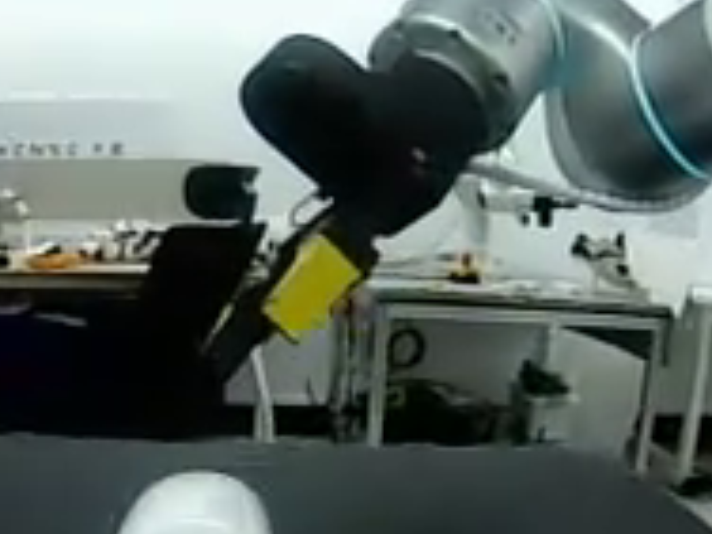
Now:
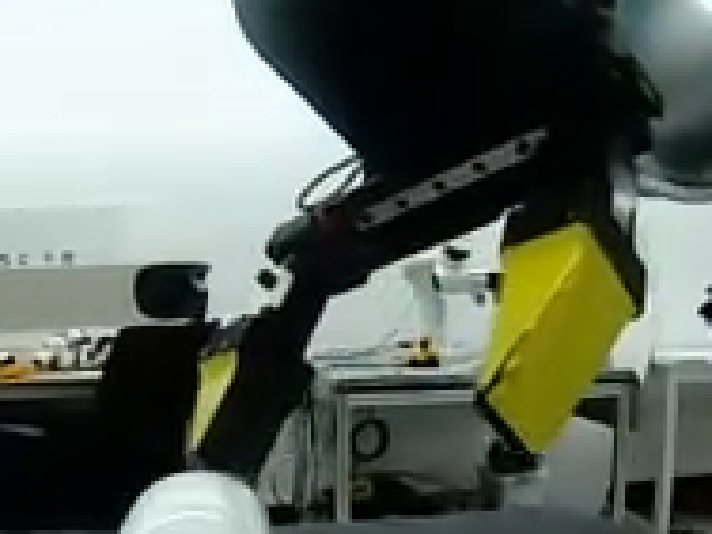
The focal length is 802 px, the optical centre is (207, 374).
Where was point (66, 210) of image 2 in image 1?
[118, 103]
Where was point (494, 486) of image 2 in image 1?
[524, 405]
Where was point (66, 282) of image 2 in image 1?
[115, 173]
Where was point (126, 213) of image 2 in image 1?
[178, 109]
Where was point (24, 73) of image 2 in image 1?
out of view
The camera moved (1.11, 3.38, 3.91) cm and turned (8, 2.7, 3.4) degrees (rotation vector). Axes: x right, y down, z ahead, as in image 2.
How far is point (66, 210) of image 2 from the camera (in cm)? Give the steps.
Match in image 1: (118, 103)
Lens distortion: too large to triangulate
Depth ≈ 312.2 cm
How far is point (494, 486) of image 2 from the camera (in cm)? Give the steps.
Match in image 1: (524, 405)
Lens distortion: too large to triangulate
Depth ≈ 291.4 cm
